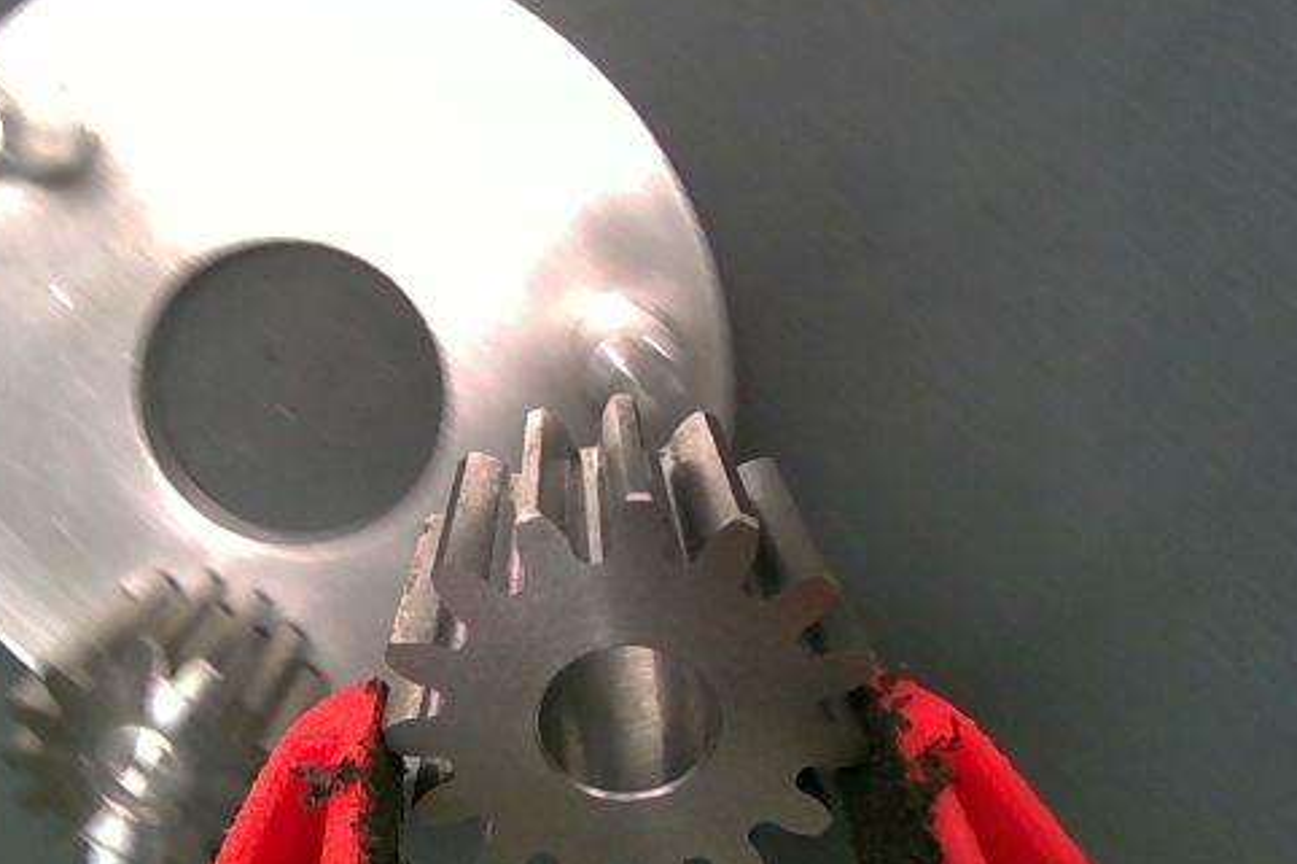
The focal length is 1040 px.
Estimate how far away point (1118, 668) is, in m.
0.18
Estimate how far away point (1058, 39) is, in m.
0.15
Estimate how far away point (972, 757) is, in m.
0.08
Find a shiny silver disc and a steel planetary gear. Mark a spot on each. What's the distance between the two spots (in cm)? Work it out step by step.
Shiny silver disc: at (248, 84), depth ≈ 15.0 cm
Steel planetary gear: at (154, 717), depth ≈ 15.0 cm
Offset across the image ≈ 9.3 cm
Depth offset = 15.0 − 15.0 = 0.0 cm
Straight-line distance = √(offset across the image² + depth offset²) = √(9.3² + 0.0²) = 9.3 cm
